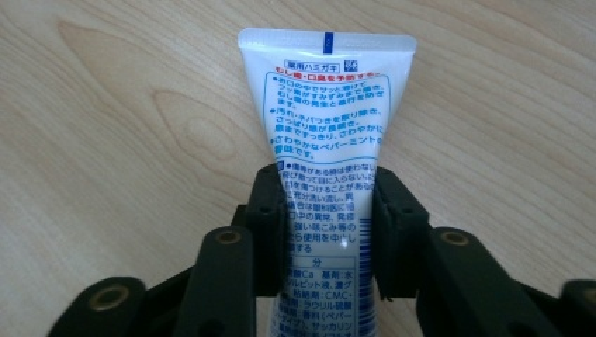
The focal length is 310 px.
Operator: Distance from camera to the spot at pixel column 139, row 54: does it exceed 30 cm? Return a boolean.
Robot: false
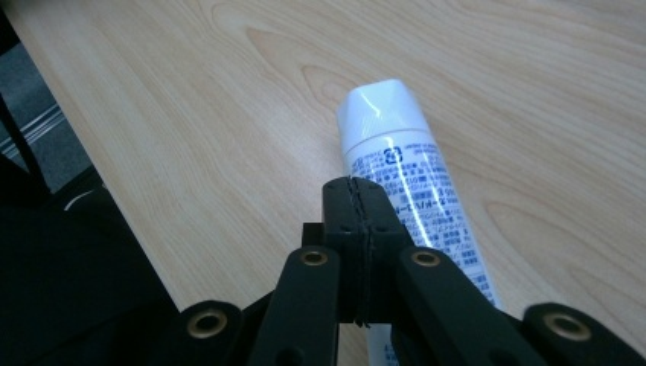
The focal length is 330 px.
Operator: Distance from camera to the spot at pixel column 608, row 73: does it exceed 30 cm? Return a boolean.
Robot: false
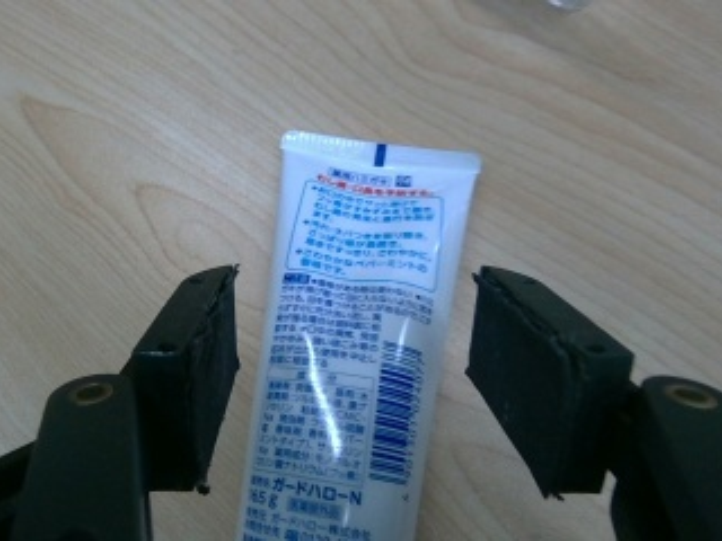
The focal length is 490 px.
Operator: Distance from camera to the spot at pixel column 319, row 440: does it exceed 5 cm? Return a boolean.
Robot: true
